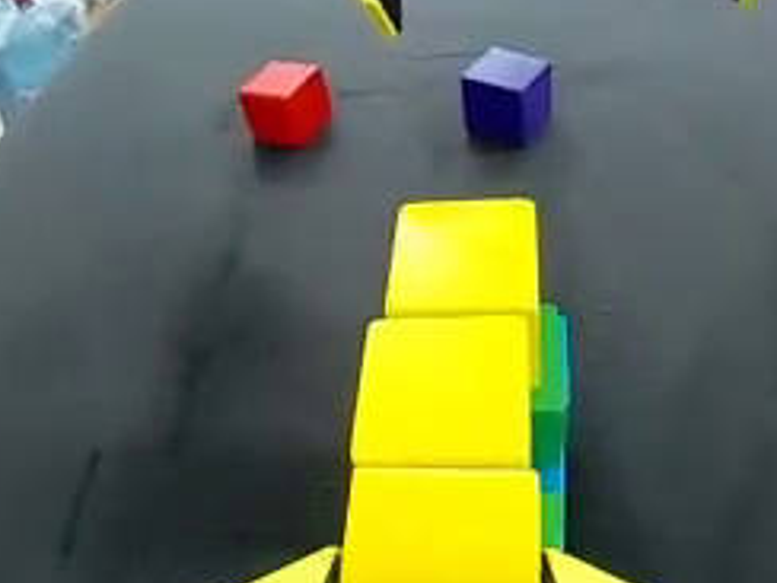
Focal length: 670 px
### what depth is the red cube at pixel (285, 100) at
From the viewpoint of this photo, the red cube at pixel (285, 100) is 29.2 cm away.

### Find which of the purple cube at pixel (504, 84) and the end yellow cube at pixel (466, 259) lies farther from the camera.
Comparing the end yellow cube at pixel (466, 259) and the purple cube at pixel (504, 84), the more distant object is the purple cube.

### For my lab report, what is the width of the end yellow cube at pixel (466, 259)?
Side to side, the width of the end yellow cube at pixel (466, 259) is about 3.0 cm.

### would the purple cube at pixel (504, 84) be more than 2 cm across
yes

